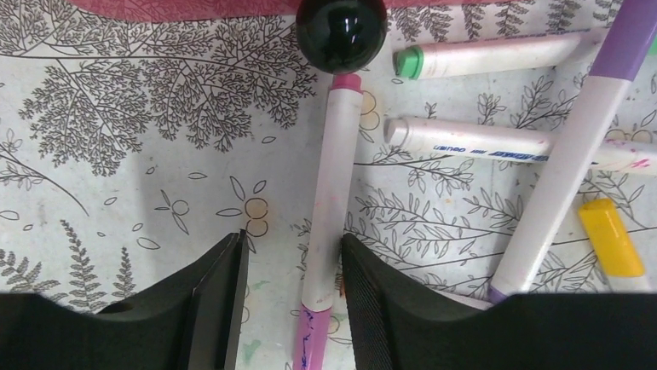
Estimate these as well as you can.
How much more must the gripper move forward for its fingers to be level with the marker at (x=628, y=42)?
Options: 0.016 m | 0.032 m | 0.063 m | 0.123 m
0.032 m
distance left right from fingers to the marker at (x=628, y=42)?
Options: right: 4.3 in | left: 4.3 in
right: 4.3 in
